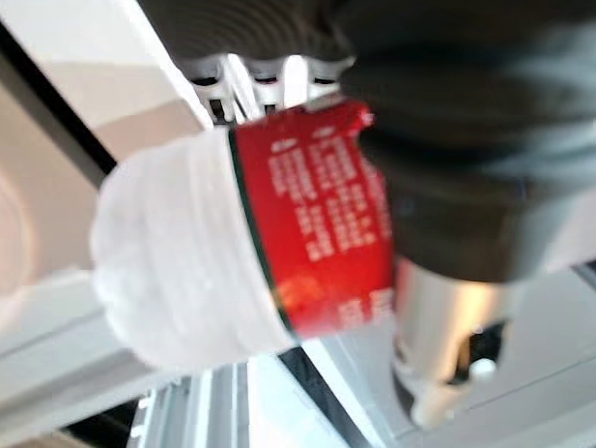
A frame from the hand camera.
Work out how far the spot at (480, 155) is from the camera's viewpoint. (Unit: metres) About 0.051 metres.
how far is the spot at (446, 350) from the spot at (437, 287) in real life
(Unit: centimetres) It comes to 1.8 centimetres.
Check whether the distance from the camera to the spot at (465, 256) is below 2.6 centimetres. no
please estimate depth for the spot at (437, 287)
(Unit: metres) It's 0.068 metres away.
